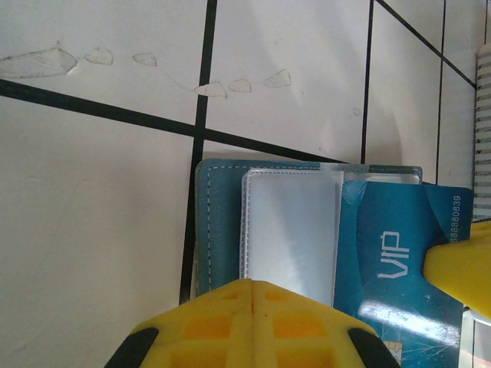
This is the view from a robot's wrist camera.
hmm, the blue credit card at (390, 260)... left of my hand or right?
Right, as far as I can tell.

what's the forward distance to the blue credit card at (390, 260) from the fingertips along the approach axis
The blue credit card at (390, 260) is 34 mm ahead.

